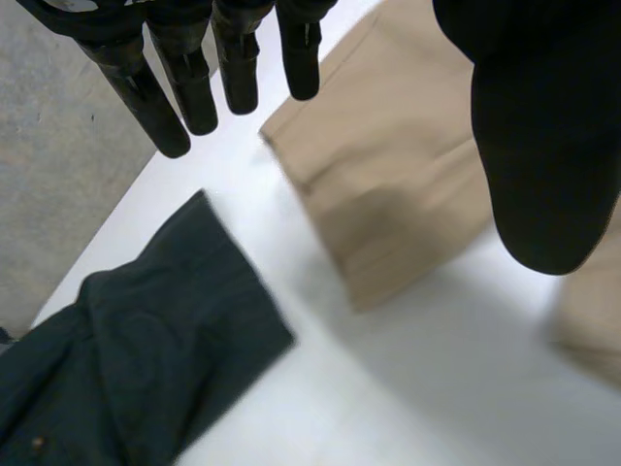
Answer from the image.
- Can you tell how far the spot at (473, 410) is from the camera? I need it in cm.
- approximately 18.5 centimetres
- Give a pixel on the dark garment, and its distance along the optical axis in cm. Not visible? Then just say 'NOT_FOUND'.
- (145, 359), 30.3 centimetres
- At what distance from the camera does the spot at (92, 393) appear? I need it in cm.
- approximately 31.0 centimetres
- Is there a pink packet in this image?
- no
